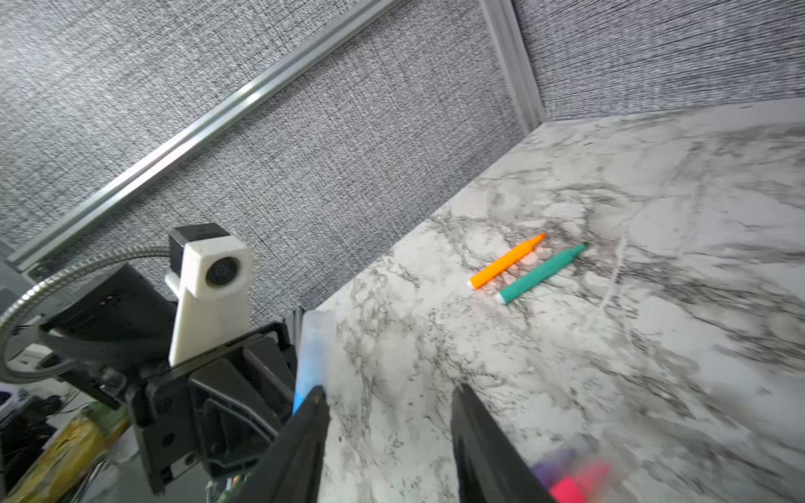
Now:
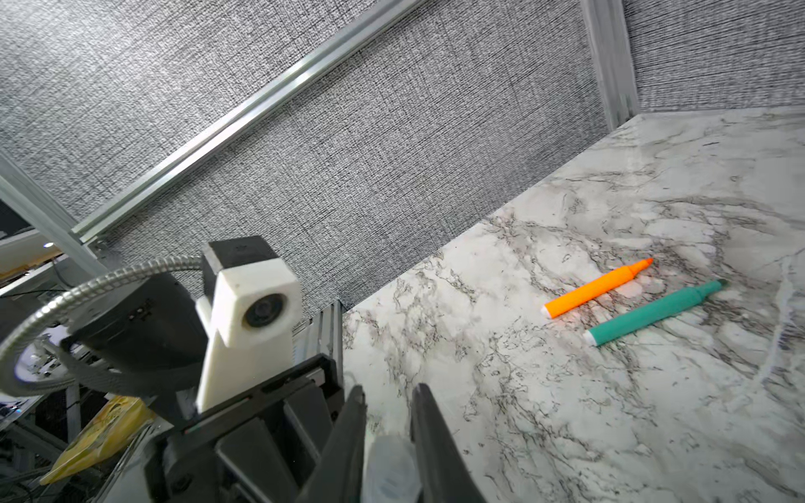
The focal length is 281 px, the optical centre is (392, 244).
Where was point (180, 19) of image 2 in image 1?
[124, 47]
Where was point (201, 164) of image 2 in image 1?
[152, 183]
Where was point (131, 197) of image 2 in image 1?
[77, 219]
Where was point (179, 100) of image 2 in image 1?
[125, 123]
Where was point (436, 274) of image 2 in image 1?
[387, 269]
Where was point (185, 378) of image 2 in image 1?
[154, 350]
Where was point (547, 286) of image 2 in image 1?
[473, 265]
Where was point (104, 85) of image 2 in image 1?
[43, 111]
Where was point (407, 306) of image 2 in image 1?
[362, 300]
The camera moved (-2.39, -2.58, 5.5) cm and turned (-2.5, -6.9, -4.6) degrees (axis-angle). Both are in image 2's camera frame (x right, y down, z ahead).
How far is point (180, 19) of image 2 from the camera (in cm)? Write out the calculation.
Match in image 1: (124, 47)
Lens distortion: small, but non-square pixels can throw off triangulation
Estimated depth ≈ 44.2 cm
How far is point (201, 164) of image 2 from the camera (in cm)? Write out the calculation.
Match in image 1: (152, 183)
Lens distortion: small
With the camera's turn undone = (152, 183) rotated by (2.5, 6.9, 4.6) degrees = (209, 160)
Shift in x = 209 - 201 = 8 px, too small to triangulate
Estimated depth ≈ 50.4 cm
